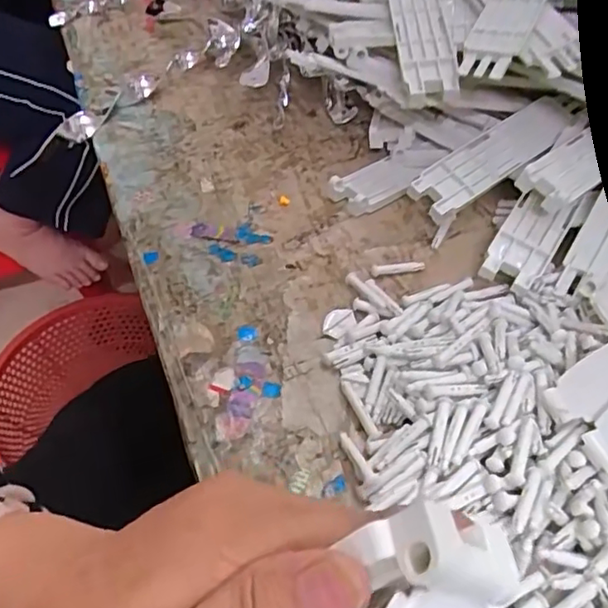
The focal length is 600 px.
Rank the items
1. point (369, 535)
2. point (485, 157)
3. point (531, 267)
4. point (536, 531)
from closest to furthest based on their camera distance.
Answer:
point (369, 535) < point (536, 531) < point (531, 267) < point (485, 157)

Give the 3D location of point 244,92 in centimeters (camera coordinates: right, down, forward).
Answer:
(-5.9, -21.0, 59.8)

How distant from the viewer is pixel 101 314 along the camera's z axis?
44.62 inches

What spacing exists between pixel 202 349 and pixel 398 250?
0.551 ft

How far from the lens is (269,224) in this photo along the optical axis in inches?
18.15

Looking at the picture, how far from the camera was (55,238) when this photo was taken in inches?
41.53

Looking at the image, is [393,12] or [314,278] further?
[393,12]

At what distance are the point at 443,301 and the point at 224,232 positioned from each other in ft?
0.55

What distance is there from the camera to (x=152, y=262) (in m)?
0.42

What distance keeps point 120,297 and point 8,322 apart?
1.550 ft

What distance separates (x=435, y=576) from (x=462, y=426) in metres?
0.21

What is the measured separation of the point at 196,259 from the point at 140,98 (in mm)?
226

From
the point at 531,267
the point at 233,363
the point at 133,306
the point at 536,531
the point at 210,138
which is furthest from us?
the point at 133,306

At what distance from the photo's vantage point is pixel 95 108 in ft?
1.82

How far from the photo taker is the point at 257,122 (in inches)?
21.96

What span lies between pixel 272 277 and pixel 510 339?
16.4 cm

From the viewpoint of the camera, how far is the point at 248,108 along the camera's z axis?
580 millimetres

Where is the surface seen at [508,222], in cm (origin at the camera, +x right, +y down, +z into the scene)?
(14.7, -5.9, 43.4)

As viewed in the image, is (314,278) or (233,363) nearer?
(233,363)

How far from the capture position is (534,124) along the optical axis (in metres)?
0.50

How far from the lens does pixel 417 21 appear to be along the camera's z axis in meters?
0.49

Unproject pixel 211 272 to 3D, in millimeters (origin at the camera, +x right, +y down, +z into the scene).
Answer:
(-65, -22, 424)
